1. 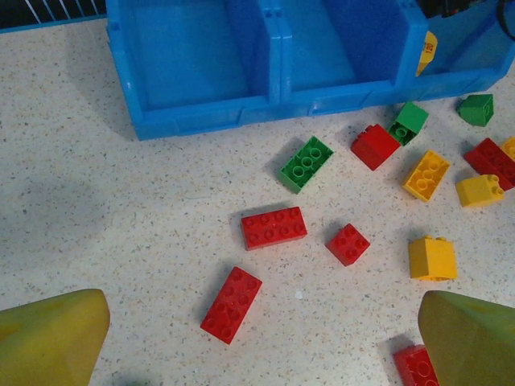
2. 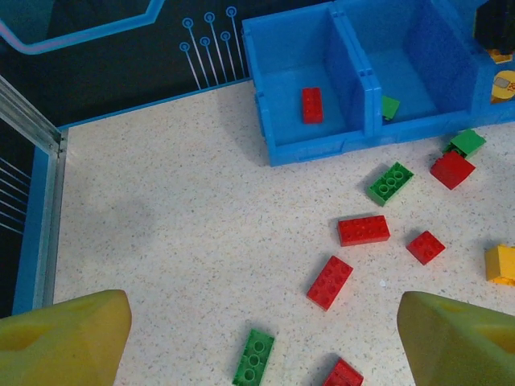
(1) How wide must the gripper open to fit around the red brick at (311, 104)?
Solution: Close to 3.4 cm.
